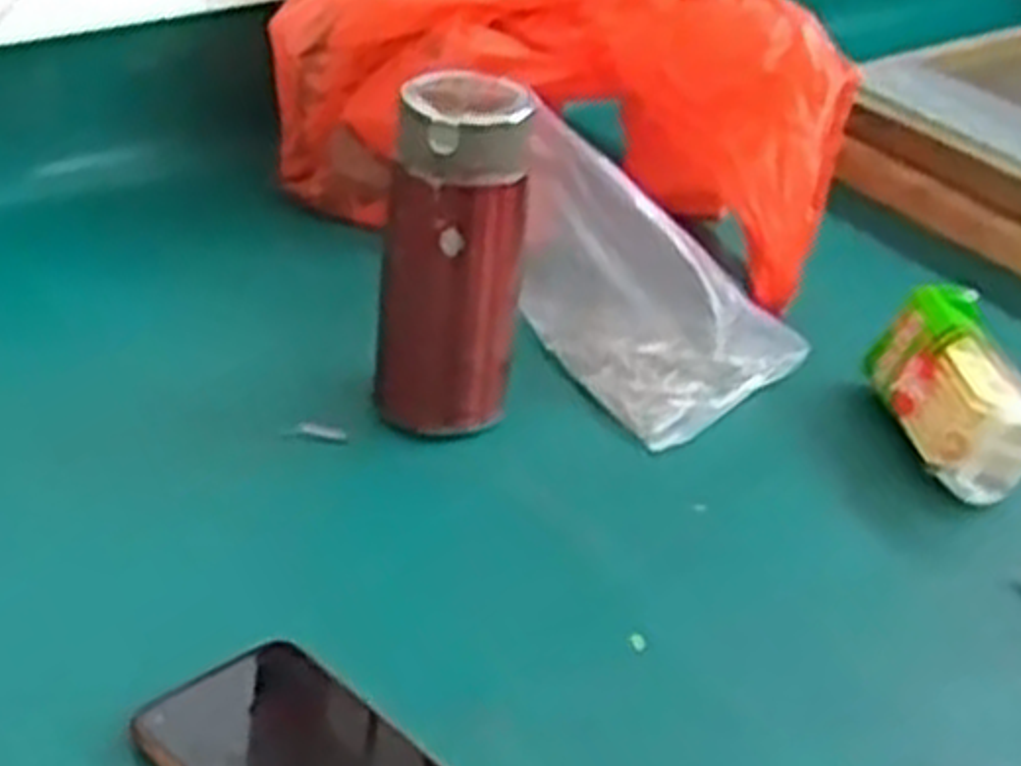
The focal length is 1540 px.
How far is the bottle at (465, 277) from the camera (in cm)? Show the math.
Endpoints: (469, 71), (435, 437)
Real size: about 17.1 cm
Size in pixels = sqrt((469 - 435)^2 + (437 - 71)^2) = 368 px
Distance = focal length * real size / size in pixels = 1540 * 17.1 / 368 = 71.6 cm
